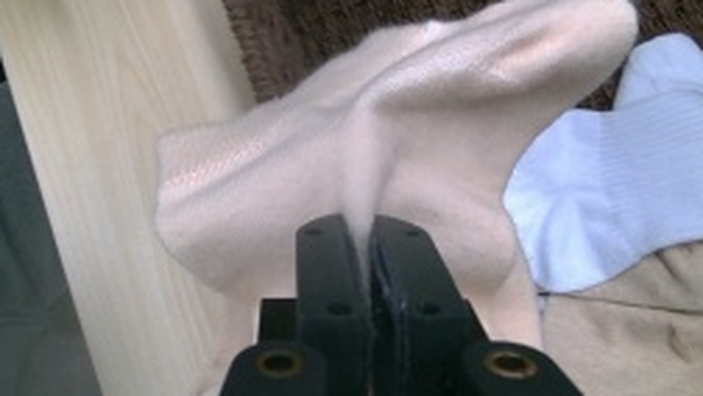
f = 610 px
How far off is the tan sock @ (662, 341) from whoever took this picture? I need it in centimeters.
Around 26.2 cm.

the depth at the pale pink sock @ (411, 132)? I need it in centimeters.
Around 12.7 cm.

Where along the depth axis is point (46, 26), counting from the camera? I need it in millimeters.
Around 361 mm.

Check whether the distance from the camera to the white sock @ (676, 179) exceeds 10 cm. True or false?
True.

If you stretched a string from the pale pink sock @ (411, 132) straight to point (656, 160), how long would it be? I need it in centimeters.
Around 18.8 cm.

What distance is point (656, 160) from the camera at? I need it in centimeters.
Around 27.2 cm.

